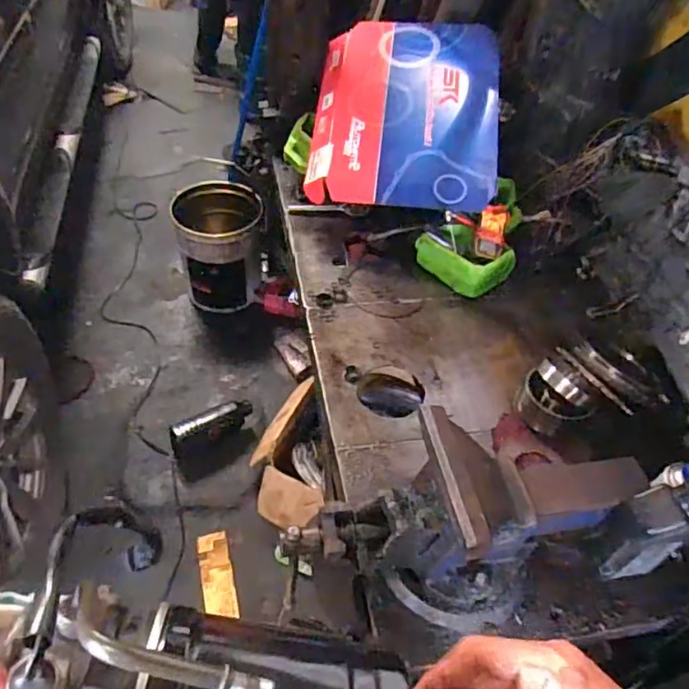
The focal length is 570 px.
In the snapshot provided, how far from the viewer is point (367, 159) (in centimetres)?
139.3

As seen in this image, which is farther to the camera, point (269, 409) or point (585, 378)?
point (269, 409)

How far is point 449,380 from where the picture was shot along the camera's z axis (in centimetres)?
118.2

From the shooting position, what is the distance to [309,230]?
57.54 inches

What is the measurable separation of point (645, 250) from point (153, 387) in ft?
4.721

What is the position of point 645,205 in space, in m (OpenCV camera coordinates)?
(0.658, -0.303, 1.253)

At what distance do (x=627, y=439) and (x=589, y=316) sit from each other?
0.343m

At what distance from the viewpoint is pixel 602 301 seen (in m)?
1.301

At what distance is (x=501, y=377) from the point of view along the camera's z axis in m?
1.185

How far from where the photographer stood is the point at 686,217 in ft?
3.407

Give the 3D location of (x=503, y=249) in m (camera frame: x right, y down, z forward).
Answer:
(0.370, -0.221, 1.334)

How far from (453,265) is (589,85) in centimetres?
54.1

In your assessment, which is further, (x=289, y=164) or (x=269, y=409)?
(x=269, y=409)

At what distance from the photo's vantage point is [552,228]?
4.788ft

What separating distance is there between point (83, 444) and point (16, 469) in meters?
0.248

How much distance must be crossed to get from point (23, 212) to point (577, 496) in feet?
5.468

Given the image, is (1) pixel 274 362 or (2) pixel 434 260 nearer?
(2) pixel 434 260

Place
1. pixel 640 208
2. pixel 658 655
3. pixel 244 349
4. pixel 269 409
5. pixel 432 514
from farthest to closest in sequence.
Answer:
pixel 244 349, pixel 269 409, pixel 640 208, pixel 658 655, pixel 432 514

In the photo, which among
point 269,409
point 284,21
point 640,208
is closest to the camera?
point 640,208

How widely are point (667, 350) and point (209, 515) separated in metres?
1.177

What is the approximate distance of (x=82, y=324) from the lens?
6.392 ft

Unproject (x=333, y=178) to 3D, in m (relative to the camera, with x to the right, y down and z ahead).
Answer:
(-0.027, -0.398, 1.378)

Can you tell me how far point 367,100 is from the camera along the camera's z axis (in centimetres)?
147.2
